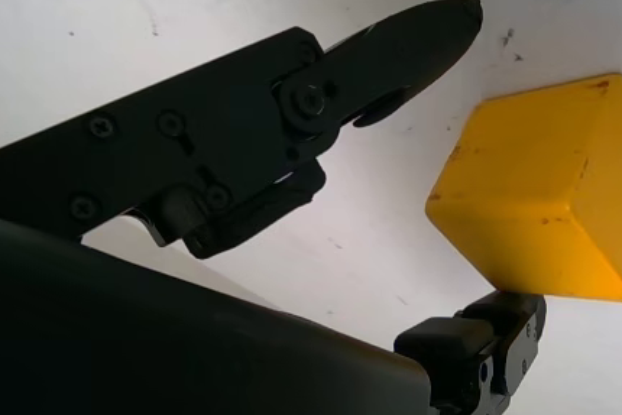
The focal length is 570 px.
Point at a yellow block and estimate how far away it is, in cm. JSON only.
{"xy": [553, 191], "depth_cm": 14.1}
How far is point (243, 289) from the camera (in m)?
0.636
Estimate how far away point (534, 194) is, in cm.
14.4
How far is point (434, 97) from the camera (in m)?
0.203
